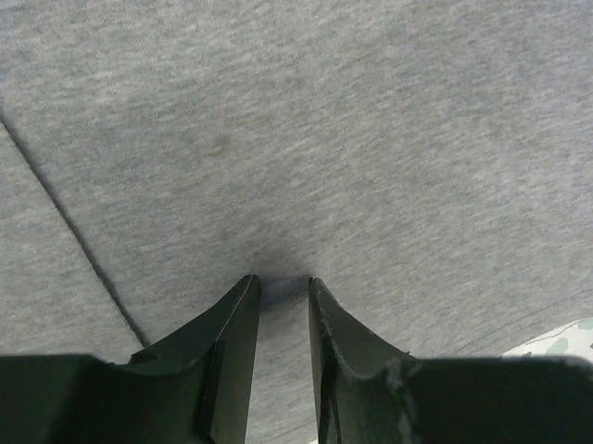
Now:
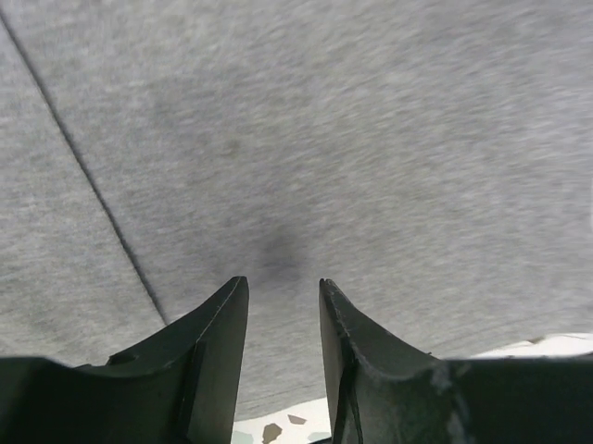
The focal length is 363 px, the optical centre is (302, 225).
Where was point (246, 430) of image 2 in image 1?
out of view
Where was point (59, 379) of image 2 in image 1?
on the gripper
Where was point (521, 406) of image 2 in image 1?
on the gripper
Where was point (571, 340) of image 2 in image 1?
hidden
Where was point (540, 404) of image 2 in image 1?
on the gripper
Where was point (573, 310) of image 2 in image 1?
hidden
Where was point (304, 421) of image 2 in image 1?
out of view
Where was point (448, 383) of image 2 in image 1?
on the gripper
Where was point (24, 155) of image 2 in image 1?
out of view
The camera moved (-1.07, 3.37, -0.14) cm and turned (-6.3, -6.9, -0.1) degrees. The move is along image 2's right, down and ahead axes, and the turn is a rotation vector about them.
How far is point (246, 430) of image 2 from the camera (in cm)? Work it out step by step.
Same point in image 1: out of view, so can't triangulate
Depth by eye: about 22.6 cm
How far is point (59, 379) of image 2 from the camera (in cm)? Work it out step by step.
Same point in image 1: it moves with the camera, so can't triangulate
Depth by eye: about 3.7 cm
